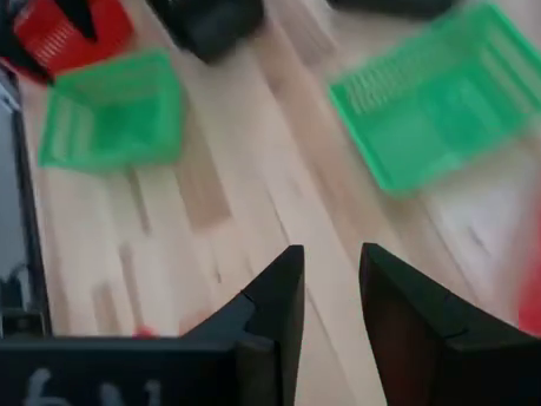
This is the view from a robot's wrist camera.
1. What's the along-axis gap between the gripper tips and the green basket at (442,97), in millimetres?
266 millimetres
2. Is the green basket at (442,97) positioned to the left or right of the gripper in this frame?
right
